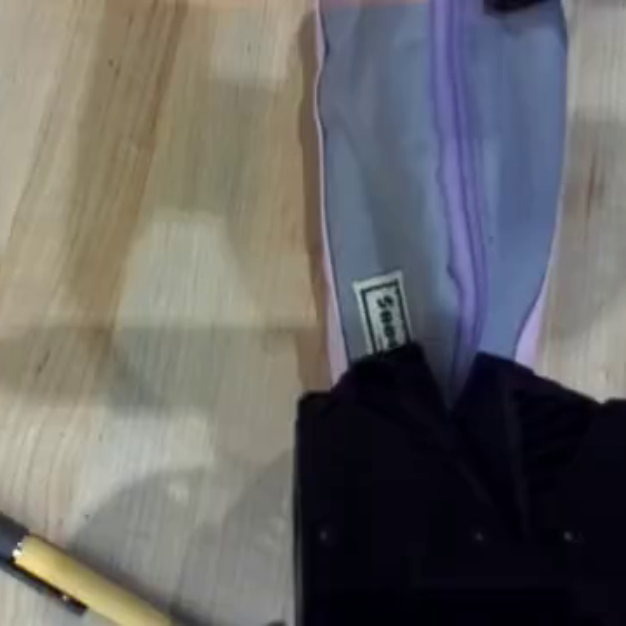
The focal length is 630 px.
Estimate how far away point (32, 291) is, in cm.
24.3
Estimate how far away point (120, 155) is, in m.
0.258
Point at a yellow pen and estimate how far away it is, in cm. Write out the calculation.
Pixel: (63, 574)
Edges: (42, 591), (65, 553)
Apparent size = sqrt((65 - 42)^2 + (591 - 553)^2) = 44 px
Physical size: about 1.5 cm
Distance from the camera = focal length * physical size / apparent size = 630 * 1.5 / 44 = 21.5 cm
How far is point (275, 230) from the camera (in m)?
0.265
